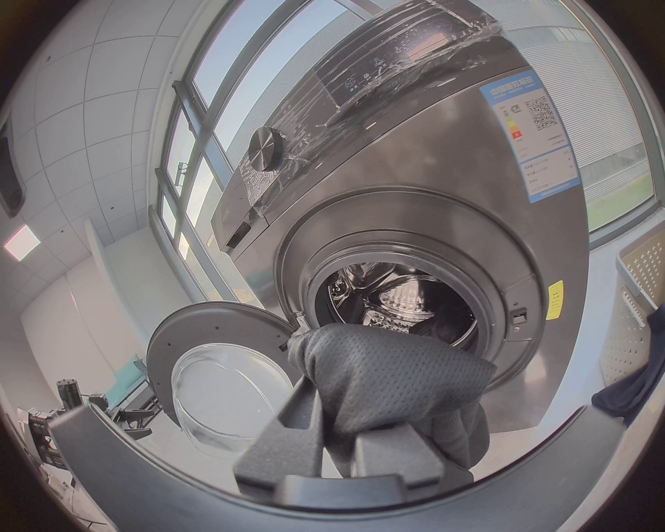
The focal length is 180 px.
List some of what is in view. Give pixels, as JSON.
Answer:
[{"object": "garment", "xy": [395, 378]}]

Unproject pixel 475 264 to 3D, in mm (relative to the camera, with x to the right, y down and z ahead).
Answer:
(156, -1, 167)

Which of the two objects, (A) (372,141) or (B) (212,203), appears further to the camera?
(B) (212,203)

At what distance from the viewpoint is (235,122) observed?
3.586ft

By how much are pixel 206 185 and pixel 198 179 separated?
18.2cm

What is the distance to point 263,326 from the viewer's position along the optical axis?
345 millimetres

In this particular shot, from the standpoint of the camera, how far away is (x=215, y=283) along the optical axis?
2.430 meters

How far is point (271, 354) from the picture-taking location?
352mm

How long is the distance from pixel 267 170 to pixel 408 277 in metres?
0.478

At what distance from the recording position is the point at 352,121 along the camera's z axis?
145 millimetres

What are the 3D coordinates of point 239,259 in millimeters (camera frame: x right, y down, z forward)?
(-216, -13, 385)

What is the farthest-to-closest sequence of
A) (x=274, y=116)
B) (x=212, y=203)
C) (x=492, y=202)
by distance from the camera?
1. (x=212, y=203)
2. (x=274, y=116)
3. (x=492, y=202)

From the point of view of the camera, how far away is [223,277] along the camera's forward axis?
97.93 inches

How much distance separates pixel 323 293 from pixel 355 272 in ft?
0.967

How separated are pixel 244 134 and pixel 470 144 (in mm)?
1574

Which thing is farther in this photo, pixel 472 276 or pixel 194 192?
pixel 194 192

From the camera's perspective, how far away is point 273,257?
12.49 inches

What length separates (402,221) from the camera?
0.188 m
